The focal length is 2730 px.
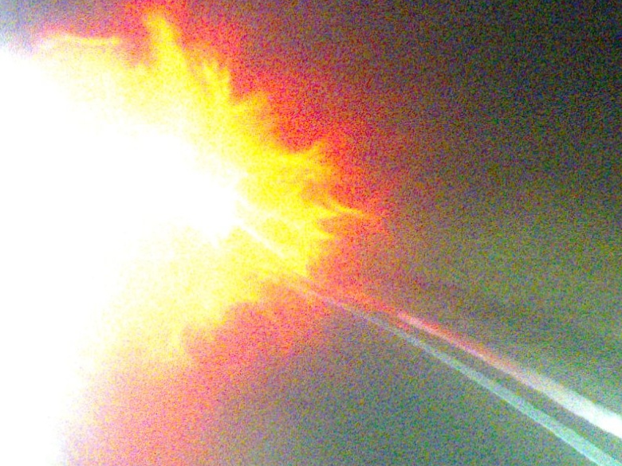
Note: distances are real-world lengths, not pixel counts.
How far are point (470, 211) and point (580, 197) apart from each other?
20.6 ft

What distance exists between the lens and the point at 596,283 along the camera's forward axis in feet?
88.4

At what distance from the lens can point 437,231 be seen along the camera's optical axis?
39.2m

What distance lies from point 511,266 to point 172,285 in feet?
27.7

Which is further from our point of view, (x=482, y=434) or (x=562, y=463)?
(x=482, y=434)

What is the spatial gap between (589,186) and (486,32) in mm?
15264

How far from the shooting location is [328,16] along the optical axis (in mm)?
71098

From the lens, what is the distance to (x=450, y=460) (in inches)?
566

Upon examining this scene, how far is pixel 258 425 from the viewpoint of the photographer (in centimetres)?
1610

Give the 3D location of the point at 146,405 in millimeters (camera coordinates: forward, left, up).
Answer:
(16918, 1016, -1062)

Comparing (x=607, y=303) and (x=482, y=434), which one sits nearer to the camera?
(x=482, y=434)

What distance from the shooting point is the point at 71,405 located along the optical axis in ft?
56.8

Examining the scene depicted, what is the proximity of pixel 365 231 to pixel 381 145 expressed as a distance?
409 inches

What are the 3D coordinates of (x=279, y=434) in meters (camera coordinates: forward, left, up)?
(15.43, 0.18, -1.13)

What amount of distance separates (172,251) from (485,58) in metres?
12.5

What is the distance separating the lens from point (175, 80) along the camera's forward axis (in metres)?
39.2

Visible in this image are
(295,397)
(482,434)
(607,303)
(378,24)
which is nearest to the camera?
(482,434)

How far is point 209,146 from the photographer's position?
39.2m

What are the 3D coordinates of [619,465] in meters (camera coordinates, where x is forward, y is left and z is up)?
(14.21, -1.61, -1.21)

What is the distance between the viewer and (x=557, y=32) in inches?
1791

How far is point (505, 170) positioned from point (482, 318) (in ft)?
60.4

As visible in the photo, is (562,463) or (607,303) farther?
(607,303)

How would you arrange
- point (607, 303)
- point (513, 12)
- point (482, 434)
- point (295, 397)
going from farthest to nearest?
point (513, 12)
point (607, 303)
point (295, 397)
point (482, 434)
